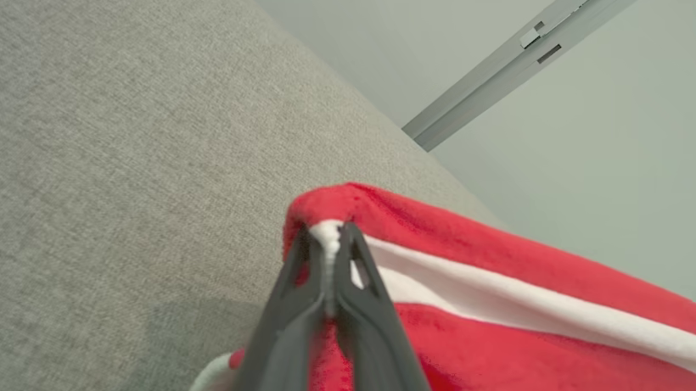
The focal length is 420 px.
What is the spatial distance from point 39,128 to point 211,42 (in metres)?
0.123

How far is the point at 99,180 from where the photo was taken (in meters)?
0.138

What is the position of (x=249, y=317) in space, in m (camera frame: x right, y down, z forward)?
(-0.036, 0.046, 0.151)

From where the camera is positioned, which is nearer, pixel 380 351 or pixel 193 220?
pixel 380 351

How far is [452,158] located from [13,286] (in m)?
0.714

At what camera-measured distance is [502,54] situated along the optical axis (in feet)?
2.094

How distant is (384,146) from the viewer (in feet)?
1.069

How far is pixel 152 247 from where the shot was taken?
138mm

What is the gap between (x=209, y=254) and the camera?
0.153m

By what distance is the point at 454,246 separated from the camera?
0.415 ft

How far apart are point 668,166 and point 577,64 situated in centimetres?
26.4

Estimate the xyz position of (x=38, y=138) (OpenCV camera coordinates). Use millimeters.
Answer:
(-103, -19, 130)

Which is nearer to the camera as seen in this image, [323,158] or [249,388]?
[249,388]

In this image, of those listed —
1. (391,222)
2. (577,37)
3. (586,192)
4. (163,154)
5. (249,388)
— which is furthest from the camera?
(586,192)

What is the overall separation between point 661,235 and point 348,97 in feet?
2.592

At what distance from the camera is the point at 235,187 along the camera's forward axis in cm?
18.2

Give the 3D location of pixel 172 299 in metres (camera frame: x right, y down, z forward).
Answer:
(-0.059, 0.035, 0.134)

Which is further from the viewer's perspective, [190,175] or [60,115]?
[190,175]

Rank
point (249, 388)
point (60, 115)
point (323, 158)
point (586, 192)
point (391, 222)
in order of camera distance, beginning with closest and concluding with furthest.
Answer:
1. point (249, 388)
2. point (391, 222)
3. point (60, 115)
4. point (323, 158)
5. point (586, 192)

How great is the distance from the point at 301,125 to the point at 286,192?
0.062 metres

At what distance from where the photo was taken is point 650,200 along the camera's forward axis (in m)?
0.779

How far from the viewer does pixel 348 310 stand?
0.256ft

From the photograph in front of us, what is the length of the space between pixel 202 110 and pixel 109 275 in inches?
3.81
